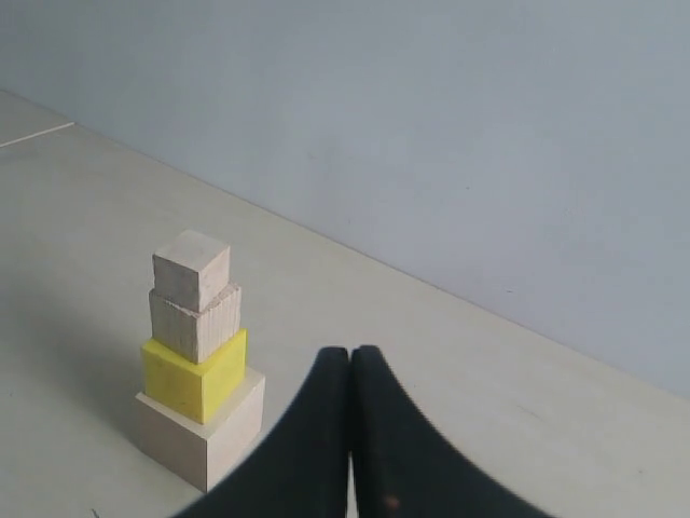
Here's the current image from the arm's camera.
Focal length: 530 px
Measured from the camera, pixel (322, 200) sits behind pixel (76, 295) by 15.0 centimetres.
A straight line from pixel (297, 384) to pixel (249, 104) would be 43.3 centimetres long.
Of pixel (128, 349) and pixel (249, 104), the lower depth value goes to pixel (128, 349).
Relative to the camera, pixel (504, 282) sits at a depth of 71.0 centimetres.
The distance from the camera to pixel (297, 384) is 59.3 centimetres.
Pixel (687, 358) sits 62.6 centimetres from the camera.
A straight line from pixel (322, 200) to pixel (687, 358) would be 51.2 centimetres long.
Taking depth into account, pixel (76, 295) and pixel (504, 282) are 54.7 centimetres apart.
